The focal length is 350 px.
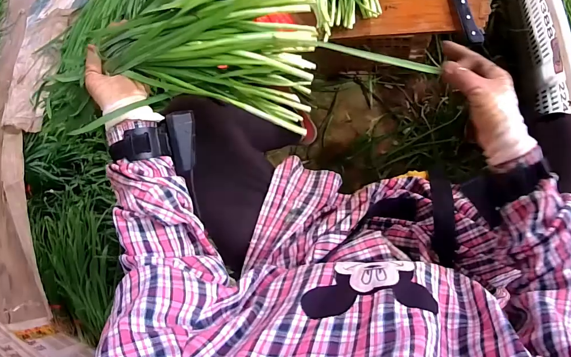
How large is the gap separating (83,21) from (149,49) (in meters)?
0.694

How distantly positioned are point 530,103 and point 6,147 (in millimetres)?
1565

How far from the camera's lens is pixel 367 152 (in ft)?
2.830

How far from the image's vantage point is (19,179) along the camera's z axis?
885 millimetres

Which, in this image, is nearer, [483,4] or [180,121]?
[180,121]

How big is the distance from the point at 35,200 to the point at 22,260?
1.777 feet

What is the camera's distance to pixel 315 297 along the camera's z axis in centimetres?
30.7

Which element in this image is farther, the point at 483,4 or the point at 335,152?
the point at 335,152

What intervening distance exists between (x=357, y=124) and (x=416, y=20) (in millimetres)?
357

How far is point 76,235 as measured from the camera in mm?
798

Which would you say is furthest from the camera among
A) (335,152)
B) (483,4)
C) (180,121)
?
(335,152)

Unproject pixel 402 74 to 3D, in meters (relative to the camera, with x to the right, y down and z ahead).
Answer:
(0.300, -0.254, 0.823)

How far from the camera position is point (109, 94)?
0.360 metres

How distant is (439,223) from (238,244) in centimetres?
28.3

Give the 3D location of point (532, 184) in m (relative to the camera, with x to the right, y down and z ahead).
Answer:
(0.257, 0.022, 0.303)

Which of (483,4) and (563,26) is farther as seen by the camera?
(483,4)

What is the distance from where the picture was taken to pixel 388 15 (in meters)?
0.544

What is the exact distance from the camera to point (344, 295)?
30.0 cm

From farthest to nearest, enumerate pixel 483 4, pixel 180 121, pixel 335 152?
pixel 335 152 → pixel 483 4 → pixel 180 121

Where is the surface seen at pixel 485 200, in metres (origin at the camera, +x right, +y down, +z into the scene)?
(0.225, 0.036, 0.354)

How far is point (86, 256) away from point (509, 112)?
3.040 feet

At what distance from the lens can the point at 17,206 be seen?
0.898 metres

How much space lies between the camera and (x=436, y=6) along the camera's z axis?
0.520 meters
